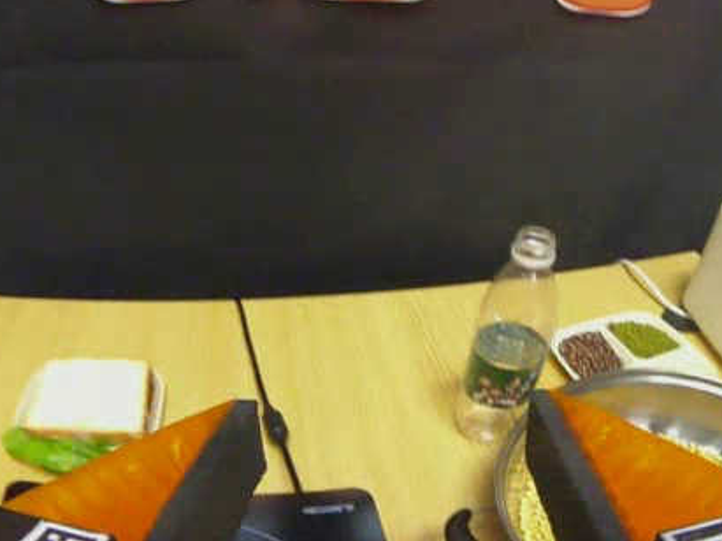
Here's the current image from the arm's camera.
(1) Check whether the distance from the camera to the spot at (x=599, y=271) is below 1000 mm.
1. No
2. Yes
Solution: 2. Yes
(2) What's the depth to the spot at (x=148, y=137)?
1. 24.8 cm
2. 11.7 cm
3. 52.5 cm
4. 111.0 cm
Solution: 3. 52.5 cm
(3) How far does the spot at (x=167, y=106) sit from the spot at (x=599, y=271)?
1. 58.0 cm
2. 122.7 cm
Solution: 1. 58.0 cm
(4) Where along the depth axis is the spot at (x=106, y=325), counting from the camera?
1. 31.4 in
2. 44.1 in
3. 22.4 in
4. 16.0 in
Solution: 3. 22.4 in
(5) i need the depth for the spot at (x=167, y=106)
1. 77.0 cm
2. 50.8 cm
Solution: 2. 50.8 cm
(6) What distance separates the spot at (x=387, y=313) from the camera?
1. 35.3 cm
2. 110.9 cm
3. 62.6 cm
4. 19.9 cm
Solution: 3. 62.6 cm
